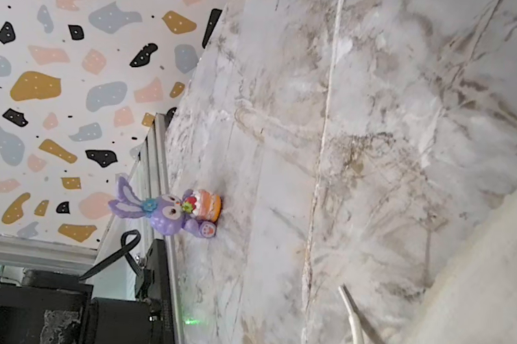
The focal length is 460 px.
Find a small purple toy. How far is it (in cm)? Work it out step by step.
Pixel: (191, 213)
Edges: (113, 199), (217, 219)
Size in the image = √((217 − 113)² + (219 − 199)²) = 106 px
True size ≈ 8.7 cm
Distance from the camera = focal length × true size ÷ size in the image = 460 × 8.7 ÷ 106 = 37.8 cm
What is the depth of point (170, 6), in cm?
57.8
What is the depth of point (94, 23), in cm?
56.7
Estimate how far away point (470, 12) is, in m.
0.229
